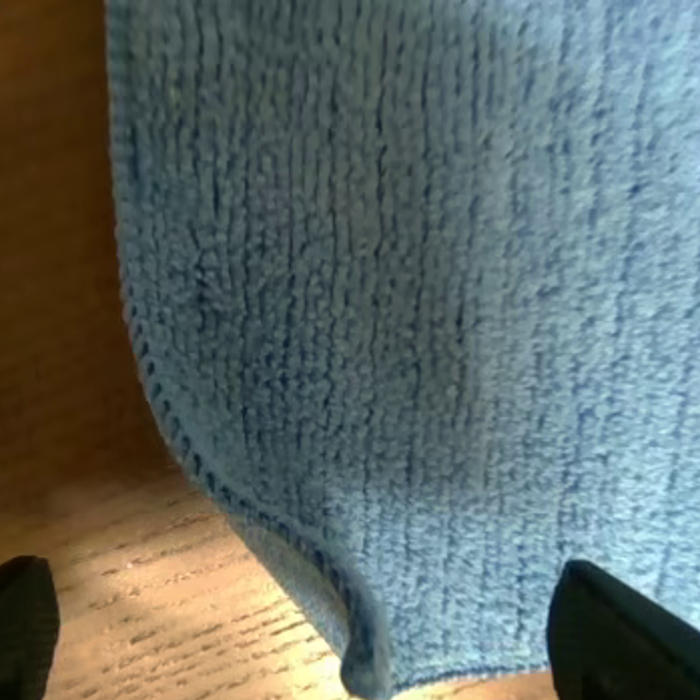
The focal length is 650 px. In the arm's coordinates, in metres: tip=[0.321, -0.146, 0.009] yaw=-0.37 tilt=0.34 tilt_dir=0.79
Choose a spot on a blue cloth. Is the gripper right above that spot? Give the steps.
Blue cloth: pixel (526, 231)
Spot straight below the gripper: (281, 551)
Error right in the picture ≈ 0.042 m
Error up in the picture ≈ 0.054 m
Picture right, in the arm's axes = (cos(yaw), sin(yaw)) = (cos(-0.37), sin(-0.37)) = (0.932, -0.362)
Picture up, in the arm's axes = (-sin(yaw), cos(yaw)) = (0.362, 0.932)
Move = error right × picture right + error up × picture up = 0.042 × (0.932, -0.362) + 0.054 × (0.362, 0.932) = (0.059, 0.035) m
Target = tip + move = (0.321, -0.146) + (0.059, 0.035) = (0.380, -0.111) m
Length of the move = √(0.059² + 0.035²) = 0.069 m
Lined up (within 0.02 m)? 0.069 ≥ 0.02, so no
